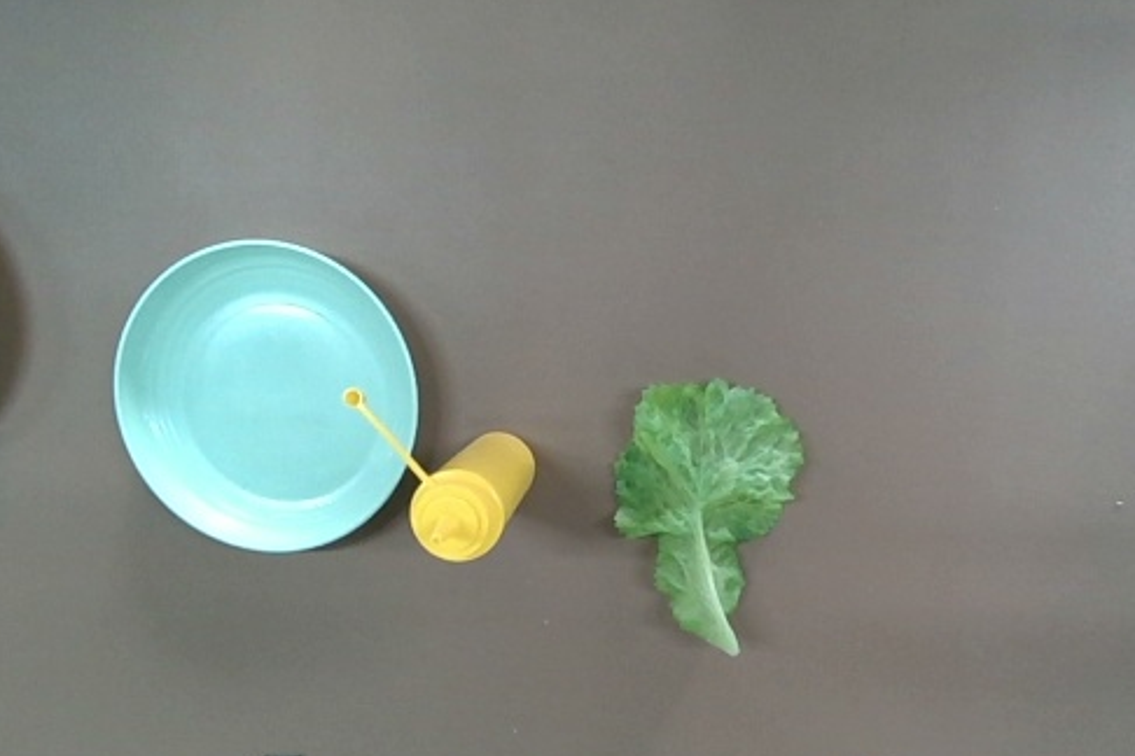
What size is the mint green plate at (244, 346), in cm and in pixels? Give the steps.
True size ≈ 19.7 cm
Edge pixels: (266, 241), (266, 549)
Apparent size = 549 - 241 = 308 px
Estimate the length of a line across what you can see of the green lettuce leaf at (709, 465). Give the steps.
True size ≈ 13.7 cm
Edge pixels: (665, 591), (736, 389)
Apparent size = sqrt((736 - 665)^2 + (591 - 389)^2) = 214 px
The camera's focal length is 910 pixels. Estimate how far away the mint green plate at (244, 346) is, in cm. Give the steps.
Depth = focal length * true size / apparent size = 910 * 19.7 / 308 = 58.2 cm
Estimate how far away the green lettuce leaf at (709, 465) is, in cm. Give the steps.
Depth = focal length * true size / apparent size = 910 * 13.7 / 214 = 58.3 cm
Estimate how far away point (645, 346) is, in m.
0.576
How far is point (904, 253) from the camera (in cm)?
55.7
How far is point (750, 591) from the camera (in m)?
0.598
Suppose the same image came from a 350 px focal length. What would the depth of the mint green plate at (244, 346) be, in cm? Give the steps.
Depth = focal length * true size / apparent size = 350 * 19.7 / 308 = 22.4 cm
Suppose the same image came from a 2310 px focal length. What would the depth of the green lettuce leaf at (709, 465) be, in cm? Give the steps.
Depth = focal length * true size / apparent size = 2310 * 13.7 / 214 = 147.9 cm
